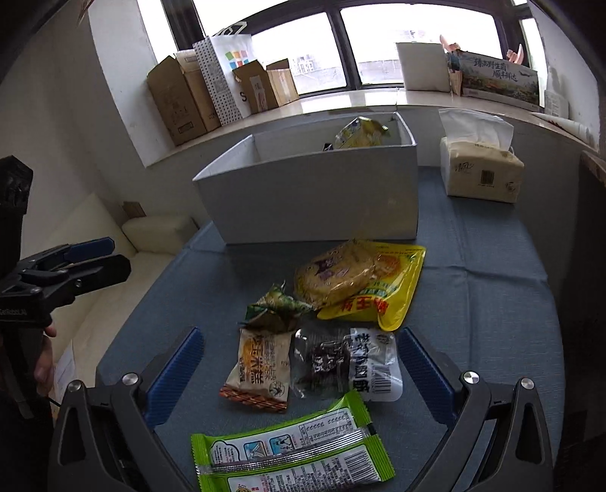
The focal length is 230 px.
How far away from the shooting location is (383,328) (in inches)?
6.95

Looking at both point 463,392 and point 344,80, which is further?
point 344,80

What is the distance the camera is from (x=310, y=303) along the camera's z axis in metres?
0.22

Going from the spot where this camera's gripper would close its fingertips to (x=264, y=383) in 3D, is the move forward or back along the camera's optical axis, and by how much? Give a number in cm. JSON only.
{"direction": "forward", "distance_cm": 4.4}

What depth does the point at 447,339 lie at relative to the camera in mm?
166

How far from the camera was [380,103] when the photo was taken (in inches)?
14.59

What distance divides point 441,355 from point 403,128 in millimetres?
301

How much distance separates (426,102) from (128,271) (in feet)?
1.77

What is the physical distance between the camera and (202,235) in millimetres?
413

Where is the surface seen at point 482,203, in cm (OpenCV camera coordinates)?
(28.8, -9.1, 27.3)

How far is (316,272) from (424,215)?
0.18m

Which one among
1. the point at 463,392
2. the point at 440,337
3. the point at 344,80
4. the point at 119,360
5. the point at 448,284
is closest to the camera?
the point at 463,392

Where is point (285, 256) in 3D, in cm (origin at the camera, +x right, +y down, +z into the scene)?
(-1.8, -0.8, 30.4)

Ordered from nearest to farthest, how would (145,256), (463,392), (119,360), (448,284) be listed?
1. (463,392)
2. (448,284)
3. (119,360)
4. (145,256)

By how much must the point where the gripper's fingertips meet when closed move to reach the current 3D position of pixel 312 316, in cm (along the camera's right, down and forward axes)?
(1.2, 1.6, 9.0)

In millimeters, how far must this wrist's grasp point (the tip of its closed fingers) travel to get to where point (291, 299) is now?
73

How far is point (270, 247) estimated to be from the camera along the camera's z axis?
1.071 feet

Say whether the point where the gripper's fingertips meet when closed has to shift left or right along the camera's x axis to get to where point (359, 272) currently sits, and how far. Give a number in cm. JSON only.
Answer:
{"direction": "right", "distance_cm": 5.4}

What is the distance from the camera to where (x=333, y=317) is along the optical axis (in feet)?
0.67

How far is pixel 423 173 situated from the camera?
377 mm

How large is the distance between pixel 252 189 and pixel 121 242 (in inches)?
48.09

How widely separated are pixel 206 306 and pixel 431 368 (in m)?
0.27

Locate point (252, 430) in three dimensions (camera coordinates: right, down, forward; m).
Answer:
(-0.039, 0.142, 0.157)

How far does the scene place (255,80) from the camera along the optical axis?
650mm

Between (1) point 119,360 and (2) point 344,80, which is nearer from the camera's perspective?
(1) point 119,360

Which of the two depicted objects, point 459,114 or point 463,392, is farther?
point 459,114

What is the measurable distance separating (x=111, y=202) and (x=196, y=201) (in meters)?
0.75
